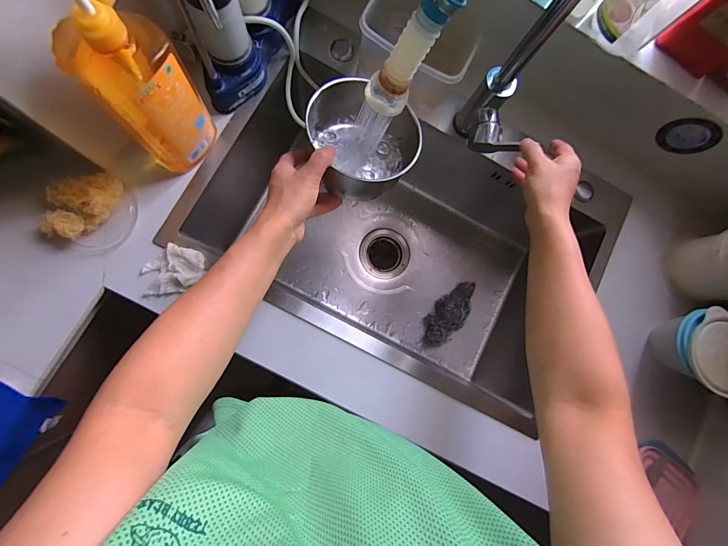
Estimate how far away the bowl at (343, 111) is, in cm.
44.8
